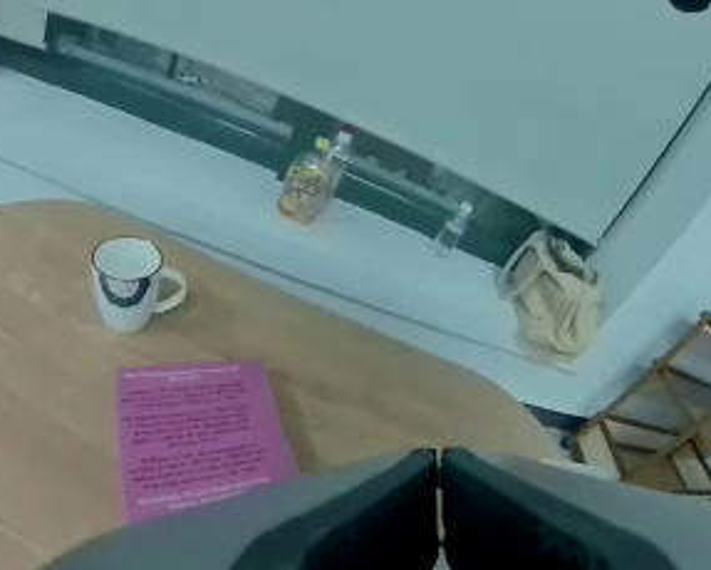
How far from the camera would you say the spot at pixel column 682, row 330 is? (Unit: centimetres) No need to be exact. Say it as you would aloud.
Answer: eighty-nine centimetres
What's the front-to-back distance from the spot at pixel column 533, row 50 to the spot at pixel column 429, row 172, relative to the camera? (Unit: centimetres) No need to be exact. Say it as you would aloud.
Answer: forty-three centimetres
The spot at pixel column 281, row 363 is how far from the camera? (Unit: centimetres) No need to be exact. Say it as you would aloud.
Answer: fifty centimetres
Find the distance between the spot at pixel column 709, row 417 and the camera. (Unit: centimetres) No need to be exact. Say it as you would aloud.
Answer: seventy centimetres
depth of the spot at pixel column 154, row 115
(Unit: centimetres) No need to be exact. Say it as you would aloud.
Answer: one hundred two centimetres
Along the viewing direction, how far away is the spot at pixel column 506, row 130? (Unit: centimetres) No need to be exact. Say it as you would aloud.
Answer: eighty-three centimetres
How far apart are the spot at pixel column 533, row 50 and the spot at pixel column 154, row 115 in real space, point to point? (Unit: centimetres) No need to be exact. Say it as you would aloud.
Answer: one hundred four centimetres
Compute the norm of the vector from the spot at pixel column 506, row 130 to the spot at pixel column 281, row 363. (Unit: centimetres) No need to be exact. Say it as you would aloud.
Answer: seventy-five centimetres
